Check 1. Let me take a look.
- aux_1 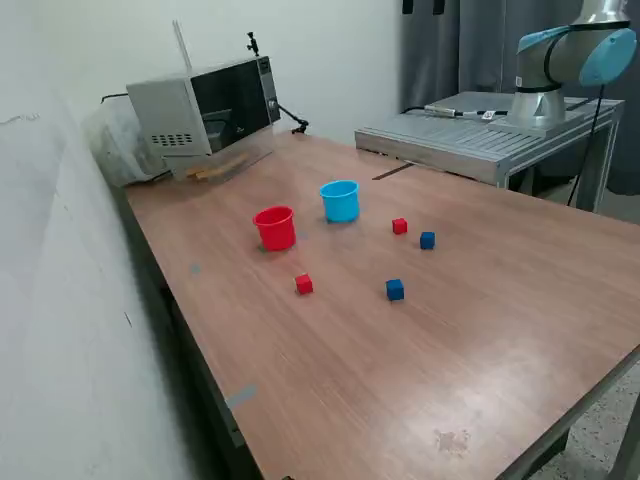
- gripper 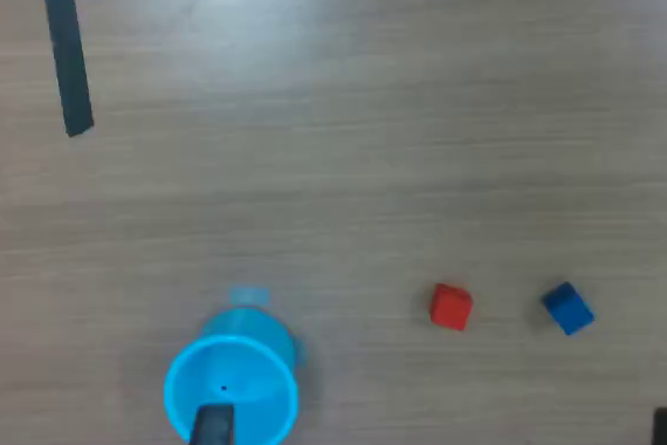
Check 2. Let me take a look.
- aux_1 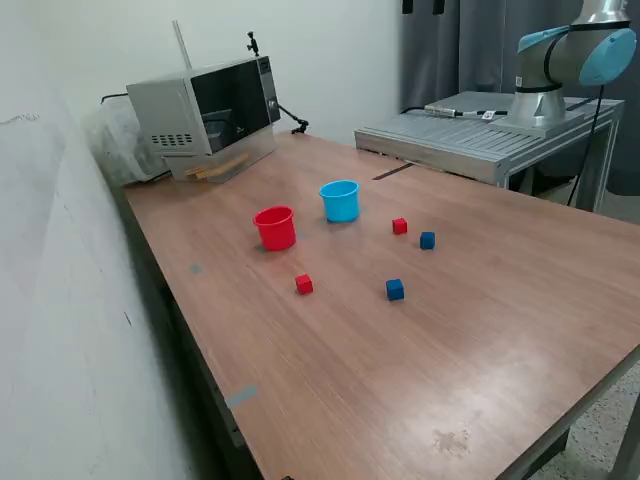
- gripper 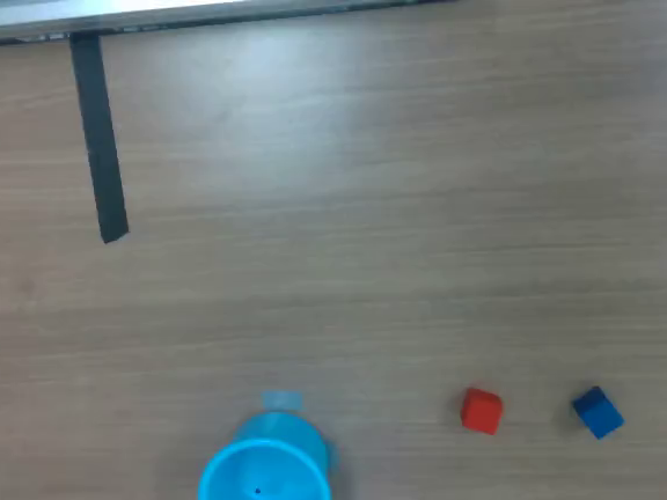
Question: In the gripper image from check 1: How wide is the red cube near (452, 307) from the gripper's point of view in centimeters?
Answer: 3.0

